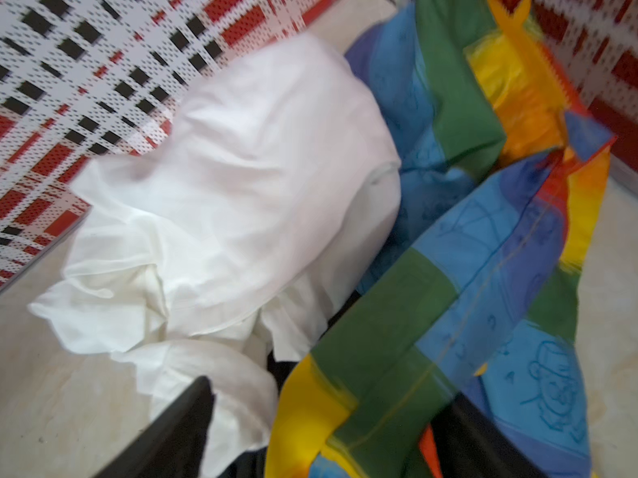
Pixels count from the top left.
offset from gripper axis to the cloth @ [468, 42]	92 mm right and 112 mm up
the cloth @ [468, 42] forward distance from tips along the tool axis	137 mm
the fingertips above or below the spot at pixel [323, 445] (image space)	above
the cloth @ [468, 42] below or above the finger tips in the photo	above
